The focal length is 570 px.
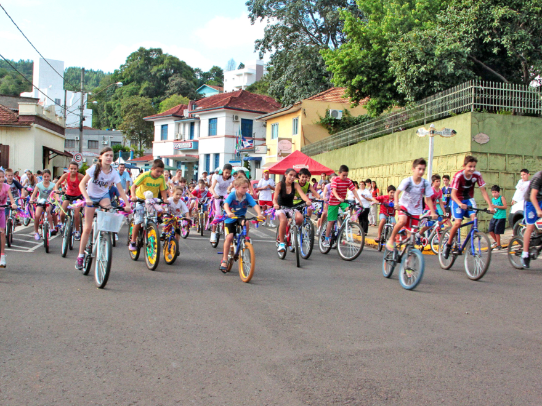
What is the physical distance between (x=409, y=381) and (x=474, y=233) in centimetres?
537

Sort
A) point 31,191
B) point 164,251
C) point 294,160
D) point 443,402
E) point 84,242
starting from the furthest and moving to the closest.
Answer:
point 294,160 → point 31,191 → point 164,251 → point 84,242 → point 443,402

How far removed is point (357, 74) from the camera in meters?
28.2

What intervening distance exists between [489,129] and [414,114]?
4.27 metres

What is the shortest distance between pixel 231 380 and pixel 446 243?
6.76 meters

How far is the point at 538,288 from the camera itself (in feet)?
27.9

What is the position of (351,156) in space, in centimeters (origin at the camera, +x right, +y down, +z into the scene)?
(393, -227, 2782)

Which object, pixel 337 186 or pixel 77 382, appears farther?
pixel 337 186

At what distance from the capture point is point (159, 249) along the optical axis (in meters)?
9.59

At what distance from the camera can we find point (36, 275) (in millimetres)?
8726

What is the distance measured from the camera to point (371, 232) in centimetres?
1929

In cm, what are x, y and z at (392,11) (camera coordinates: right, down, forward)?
(574, -910, 2701)

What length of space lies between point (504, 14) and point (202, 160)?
4063 centimetres

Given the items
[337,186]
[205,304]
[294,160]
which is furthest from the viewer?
[294,160]

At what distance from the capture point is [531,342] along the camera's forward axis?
551 cm

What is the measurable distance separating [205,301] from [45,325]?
1.98 meters

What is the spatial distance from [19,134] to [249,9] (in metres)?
20.3

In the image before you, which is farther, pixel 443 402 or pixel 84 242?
pixel 84 242

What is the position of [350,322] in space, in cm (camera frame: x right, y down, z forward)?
(87, 130, 620)

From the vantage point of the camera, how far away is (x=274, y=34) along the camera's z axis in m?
44.4

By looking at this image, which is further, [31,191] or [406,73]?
[406,73]

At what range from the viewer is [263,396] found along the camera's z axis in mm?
3988

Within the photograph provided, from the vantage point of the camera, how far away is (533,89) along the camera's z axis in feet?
57.3
